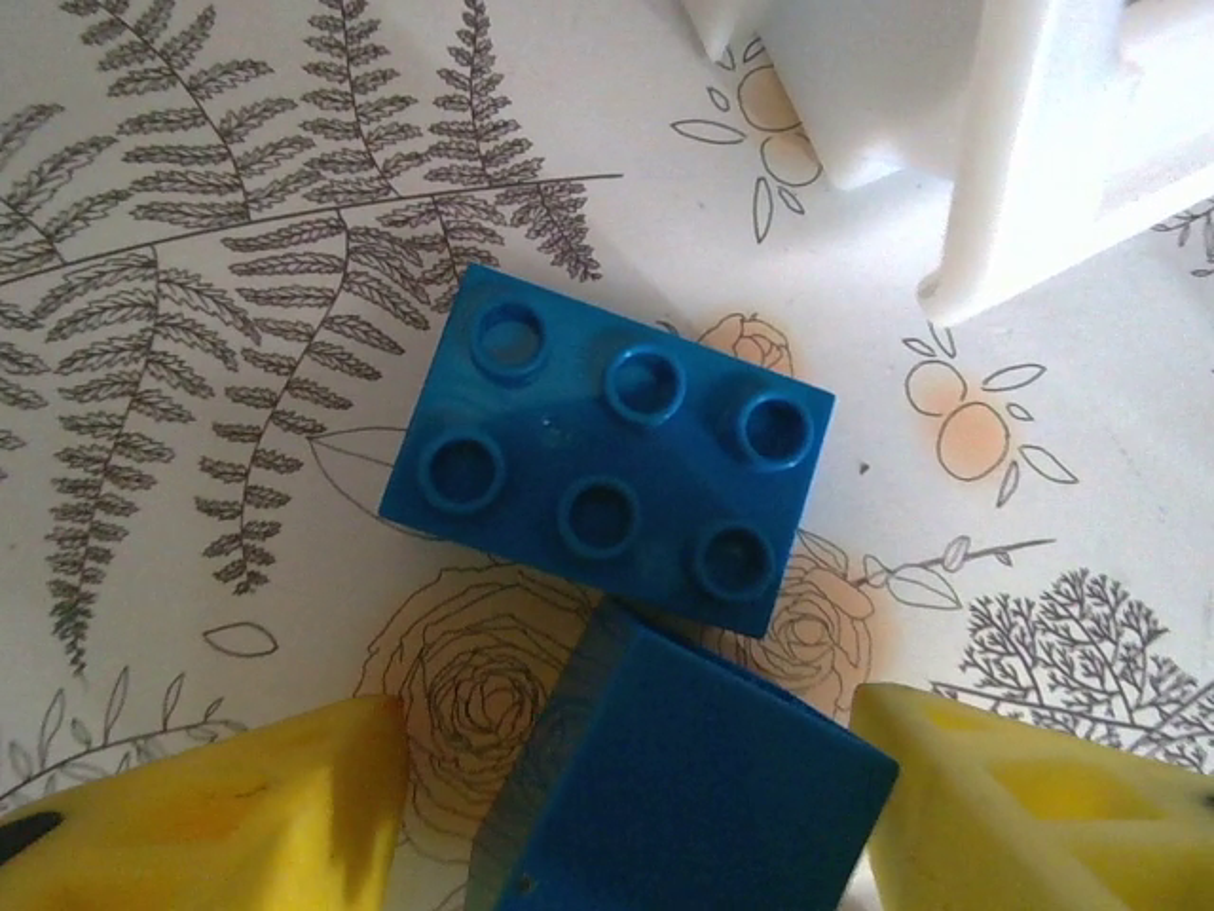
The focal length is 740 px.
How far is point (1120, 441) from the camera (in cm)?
11.7
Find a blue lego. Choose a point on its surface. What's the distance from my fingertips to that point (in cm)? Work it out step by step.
Where the fingertips would meet: pixel (627, 727), depth ≈ 9.4 cm
Blue lego: pixel (600, 450), depth ≈ 8.5 cm
Ahead = object depth − fingertip depth = 8.5 − 9.4 = -0.9 cm
Right of the fingertips ≈ -0.3 cm
Down from the fingertips ≈ -3.5 cm
Straight-line distance = √(ahead² + right² + down²) = √((-0.9)² + (-0.3)² + (-3.5)²) = 3.6 cm
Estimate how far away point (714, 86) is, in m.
0.113
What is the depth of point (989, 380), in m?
0.115
